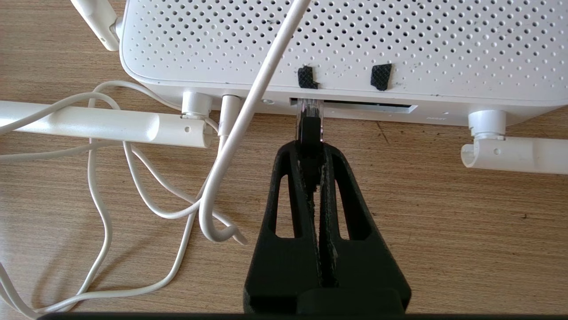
pixel (242,160) observed depth (centimetres)	17.4
farther from lens, pixel (94,67) or the router @ (337,49)	pixel (94,67)
pixel (415,106) distance from lens (centimetres)	13.9
the router @ (337,49) to pixel (242,160) straight line (centimetres)	8.2
